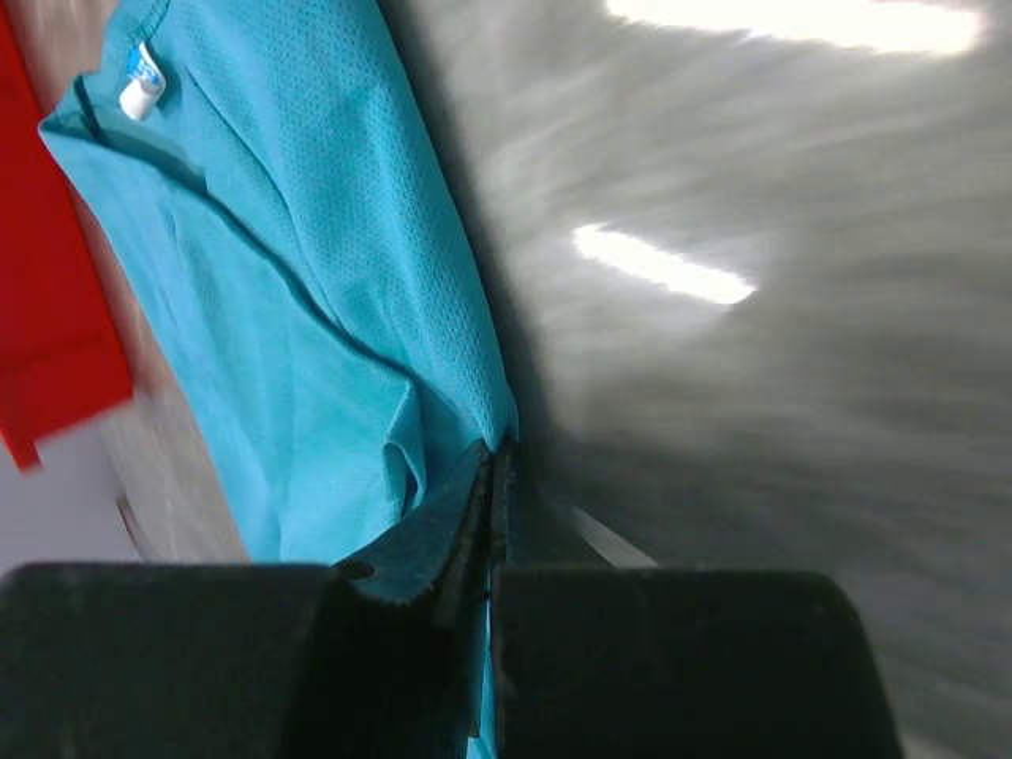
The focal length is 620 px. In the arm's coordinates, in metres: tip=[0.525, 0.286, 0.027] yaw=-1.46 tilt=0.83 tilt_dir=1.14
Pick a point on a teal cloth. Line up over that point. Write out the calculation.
Teal cloth: at (385, 336)
Going straight down, the gripper lands at: (507, 446)
Offset right in the image ≈ -0.032 m
Offset up in the image ≈ 0.024 m
Image right, in the arm's axes = (cos(yaw), sin(yaw)) = (cos(-1.46), sin(-1.46)) = (0.111, -0.994)
Image up, in the arm's axes = (-sin(yaw), cos(yaw)) = (0.994, 0.111)
Move = offset right × image right + offset up × image up = -0.032 × (0.111, -0.994) + 0.024 × (0.994, 0.111) = (0.020, 0.034) m
New position = tip + move = (0.525, 0.286) + (0.020, 0.034) = (0.545, 0.320) m
Distance to move = √(0.020² + 0.034²) = 0.039 m
Lined up to begin with (within 0.02 m)? 0.039 ≥ 0.02, so no
